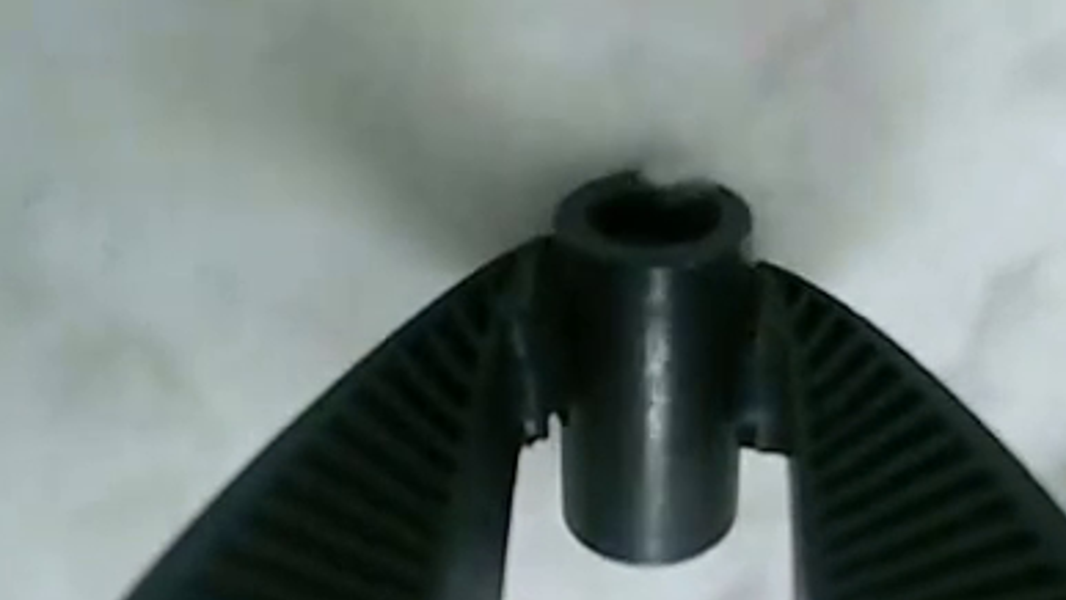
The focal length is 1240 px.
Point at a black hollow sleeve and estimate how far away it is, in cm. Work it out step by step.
Pixel: (648, 408)
Edges: (648, 185), (648, 562)
Size in pixels = 562 - 185 = 377 px
Actual size ≈ 4.1 cm
Depth = focal length * actual size / size in pixels = 1240 * 4.1 / 377 = 13.5 cm
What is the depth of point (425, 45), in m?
0.13
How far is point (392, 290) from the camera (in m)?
0.14
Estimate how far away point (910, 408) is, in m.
0.11
